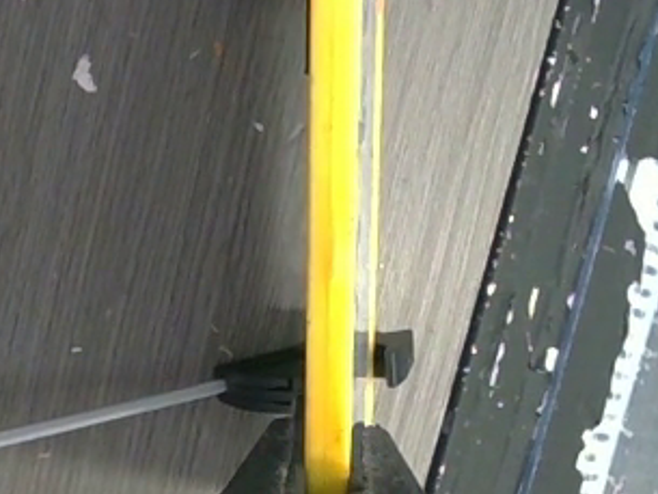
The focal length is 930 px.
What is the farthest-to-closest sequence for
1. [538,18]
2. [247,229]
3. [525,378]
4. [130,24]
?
[525,378], [538,18], [247,229], [130,24]

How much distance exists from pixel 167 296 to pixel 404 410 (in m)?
0.124

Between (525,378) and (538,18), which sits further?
(525,378)

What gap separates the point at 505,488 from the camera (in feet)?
1.409

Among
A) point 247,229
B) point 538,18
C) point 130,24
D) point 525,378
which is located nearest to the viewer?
point 130,24

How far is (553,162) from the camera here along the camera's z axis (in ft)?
1.363

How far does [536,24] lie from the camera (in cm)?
39.5

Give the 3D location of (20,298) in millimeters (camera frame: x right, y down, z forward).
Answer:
(-91, 16, 275)

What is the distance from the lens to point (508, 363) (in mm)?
417

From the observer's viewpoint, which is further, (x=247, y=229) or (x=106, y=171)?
(x=247, y=229)

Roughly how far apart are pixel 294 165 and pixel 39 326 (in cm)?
10.4

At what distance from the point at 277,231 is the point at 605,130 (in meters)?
0.184

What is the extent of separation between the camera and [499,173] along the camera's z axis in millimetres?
394

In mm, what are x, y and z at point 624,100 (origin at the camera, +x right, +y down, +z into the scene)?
(137, -67, 437)

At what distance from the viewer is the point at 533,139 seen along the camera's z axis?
404 millimetres

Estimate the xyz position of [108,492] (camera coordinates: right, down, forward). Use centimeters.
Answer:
(-7.3, 8.1, 30.2)

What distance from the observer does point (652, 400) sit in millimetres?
490

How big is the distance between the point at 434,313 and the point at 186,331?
116mm

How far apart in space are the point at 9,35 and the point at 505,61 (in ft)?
0.665

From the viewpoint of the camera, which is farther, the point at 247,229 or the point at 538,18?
the point at 538,18

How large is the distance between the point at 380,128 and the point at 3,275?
5.79 inches

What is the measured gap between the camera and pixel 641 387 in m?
0.482

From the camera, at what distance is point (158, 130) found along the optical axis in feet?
0.969
